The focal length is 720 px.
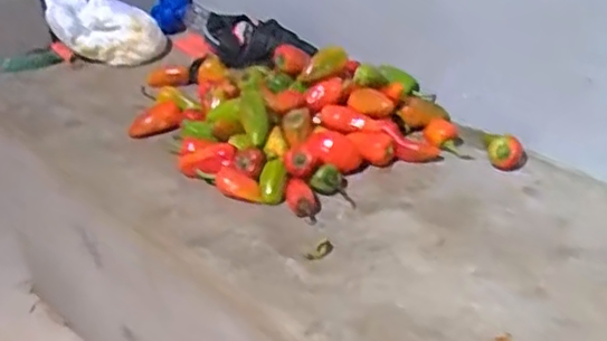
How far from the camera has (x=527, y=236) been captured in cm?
82.0

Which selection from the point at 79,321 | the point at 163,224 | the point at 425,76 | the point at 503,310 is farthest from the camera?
the point at 79,321

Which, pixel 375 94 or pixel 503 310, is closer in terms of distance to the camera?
pixel 503 310

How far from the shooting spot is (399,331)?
2.338 feet

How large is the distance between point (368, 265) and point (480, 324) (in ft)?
0.451

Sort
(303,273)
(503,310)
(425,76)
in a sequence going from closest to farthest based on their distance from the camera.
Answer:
(503,310)
(303,273)
(425,76)

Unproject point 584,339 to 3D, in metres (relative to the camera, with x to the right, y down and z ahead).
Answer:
(0.271, 0.163, 0.698)

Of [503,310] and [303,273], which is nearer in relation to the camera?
[503,310]

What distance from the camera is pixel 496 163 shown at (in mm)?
929

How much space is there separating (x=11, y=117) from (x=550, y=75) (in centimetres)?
84.4

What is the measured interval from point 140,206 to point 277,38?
1.223 feet

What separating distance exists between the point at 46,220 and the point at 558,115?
33.85 inches

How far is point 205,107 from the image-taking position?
1.056 meters

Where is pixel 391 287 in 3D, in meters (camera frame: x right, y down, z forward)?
(0.094, 0.125, 0.762)

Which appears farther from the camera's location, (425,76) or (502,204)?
(425,76)

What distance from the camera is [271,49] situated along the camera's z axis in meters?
1.130

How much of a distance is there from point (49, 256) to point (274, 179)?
24.20 inches

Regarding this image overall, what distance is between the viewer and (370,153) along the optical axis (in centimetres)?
95.6

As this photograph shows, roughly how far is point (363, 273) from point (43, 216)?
708mm

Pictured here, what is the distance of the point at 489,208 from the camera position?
86.9cm

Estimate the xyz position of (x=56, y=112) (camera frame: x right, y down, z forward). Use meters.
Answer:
(-0.365, -0.086, 1.054)

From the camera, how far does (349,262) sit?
0.799 meters

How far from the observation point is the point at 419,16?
3.366ft
